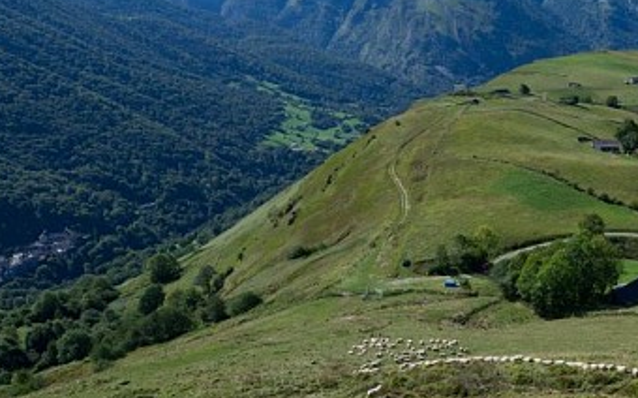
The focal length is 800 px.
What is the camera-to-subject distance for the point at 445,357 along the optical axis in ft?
159

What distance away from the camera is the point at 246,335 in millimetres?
68231

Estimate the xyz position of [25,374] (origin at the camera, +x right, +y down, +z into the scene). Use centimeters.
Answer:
(-2735, 1699, 8577)

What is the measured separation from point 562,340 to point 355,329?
16.2 metres

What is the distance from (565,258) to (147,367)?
35.3 metres

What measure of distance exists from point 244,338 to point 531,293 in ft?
80.8

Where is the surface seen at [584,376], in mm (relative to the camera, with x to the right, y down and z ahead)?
(12981, 8833, 37618)

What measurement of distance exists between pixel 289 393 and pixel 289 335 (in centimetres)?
2364

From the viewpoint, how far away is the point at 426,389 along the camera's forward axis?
3640cm

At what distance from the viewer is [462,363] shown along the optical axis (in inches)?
1669

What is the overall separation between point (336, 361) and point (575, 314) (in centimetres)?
2691

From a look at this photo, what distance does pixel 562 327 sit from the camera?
5876 cm

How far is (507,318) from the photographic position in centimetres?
6671

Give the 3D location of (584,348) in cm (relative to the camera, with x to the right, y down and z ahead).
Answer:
(1656, 951, 4792)

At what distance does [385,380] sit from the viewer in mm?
39890

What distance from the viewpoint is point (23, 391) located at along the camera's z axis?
242ft

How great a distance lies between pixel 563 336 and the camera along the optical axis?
175ft
